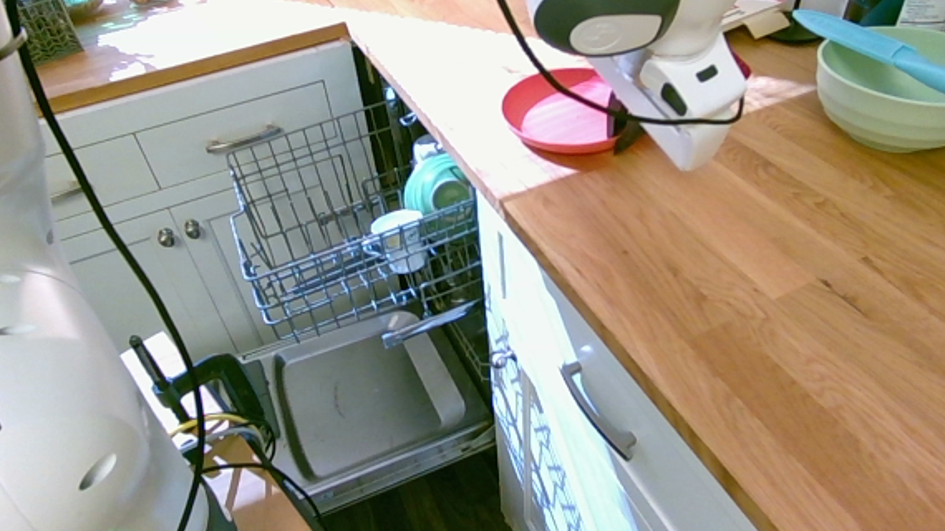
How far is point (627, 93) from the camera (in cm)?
66.5
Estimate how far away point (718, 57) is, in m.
0.570
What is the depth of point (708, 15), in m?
0.513
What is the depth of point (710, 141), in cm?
59.7
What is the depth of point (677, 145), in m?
0.627
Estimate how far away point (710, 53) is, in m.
0.569
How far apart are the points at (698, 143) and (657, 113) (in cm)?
6.0
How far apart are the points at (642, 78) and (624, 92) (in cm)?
8.1
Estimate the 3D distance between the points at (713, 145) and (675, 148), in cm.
3.8
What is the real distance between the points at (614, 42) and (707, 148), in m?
0.162
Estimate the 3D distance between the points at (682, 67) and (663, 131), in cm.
8.7
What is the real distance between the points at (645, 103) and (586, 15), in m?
0.192
